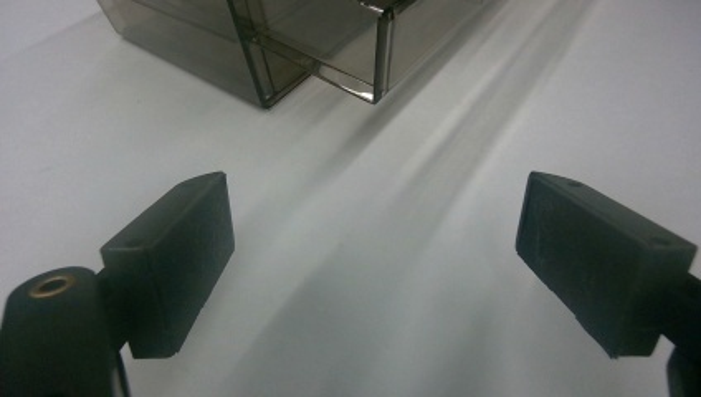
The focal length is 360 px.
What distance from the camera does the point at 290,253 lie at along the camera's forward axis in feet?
0.420

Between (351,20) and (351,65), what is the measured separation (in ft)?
0.050

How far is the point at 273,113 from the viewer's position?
0.569 ft

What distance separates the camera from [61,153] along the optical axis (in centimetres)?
16.7

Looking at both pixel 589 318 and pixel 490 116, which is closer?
pixel 589 318

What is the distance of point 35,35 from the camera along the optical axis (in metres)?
0.235

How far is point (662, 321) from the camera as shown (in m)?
0.058

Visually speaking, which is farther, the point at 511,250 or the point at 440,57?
the point at 440,57

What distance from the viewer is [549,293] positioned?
0.373ft

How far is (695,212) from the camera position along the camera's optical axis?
0.127m

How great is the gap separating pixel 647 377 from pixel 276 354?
0.342ft

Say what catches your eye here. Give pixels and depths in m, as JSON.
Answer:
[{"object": "box", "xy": [273, 42], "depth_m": 0.142}]

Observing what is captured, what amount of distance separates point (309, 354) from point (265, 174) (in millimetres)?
75

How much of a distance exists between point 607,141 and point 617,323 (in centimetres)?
11.8

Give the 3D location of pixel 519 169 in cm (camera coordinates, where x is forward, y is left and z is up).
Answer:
(14.4, -6.8, 1.2)

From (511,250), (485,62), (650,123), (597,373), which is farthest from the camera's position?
(485,62)

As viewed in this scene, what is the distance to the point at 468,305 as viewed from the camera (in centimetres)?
11.3

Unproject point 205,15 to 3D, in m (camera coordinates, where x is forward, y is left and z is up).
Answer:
(0.145, 0.059, 0.074)
